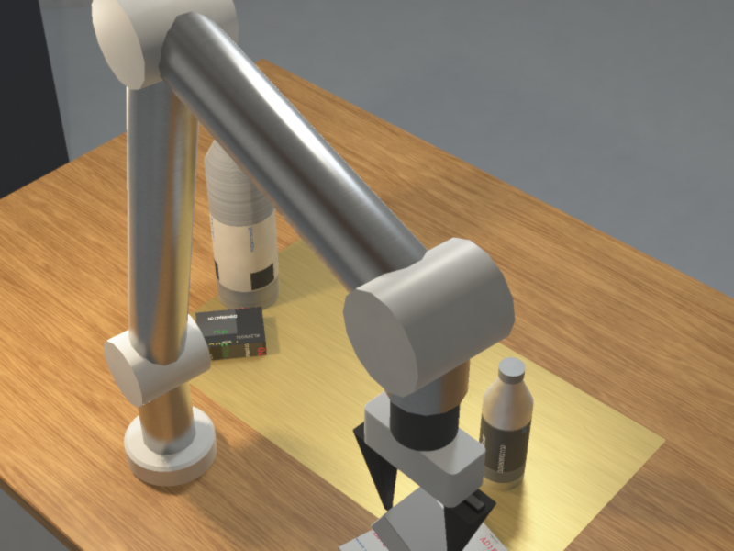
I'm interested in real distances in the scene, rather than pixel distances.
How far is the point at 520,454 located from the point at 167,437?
1.374ft

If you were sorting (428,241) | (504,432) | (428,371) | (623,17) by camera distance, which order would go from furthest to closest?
1. (623,17)
2. (428,241)
3. (504,432)
4. (428,371)

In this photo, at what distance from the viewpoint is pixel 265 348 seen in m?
1.657

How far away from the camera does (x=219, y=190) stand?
5.233 ft

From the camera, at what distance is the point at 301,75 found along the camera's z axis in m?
3.633

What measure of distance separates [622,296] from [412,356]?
0.975m

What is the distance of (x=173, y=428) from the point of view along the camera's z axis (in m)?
1.463

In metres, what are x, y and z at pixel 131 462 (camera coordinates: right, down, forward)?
(-0.284, 0.225, 1.493)

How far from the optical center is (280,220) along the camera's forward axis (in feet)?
6.183

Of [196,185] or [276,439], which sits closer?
[276,439]

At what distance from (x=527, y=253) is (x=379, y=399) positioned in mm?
875

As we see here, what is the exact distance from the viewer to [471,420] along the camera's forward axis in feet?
5.179

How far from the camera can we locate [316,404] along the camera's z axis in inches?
62.93

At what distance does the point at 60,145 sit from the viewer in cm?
318.0

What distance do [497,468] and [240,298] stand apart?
45.5 centimetres

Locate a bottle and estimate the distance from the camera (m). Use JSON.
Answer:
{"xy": [240, 235], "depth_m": 1.636}

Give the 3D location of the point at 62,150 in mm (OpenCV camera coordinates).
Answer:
(-786, -324, 3194)

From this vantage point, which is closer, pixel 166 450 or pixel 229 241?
pixel 166 450
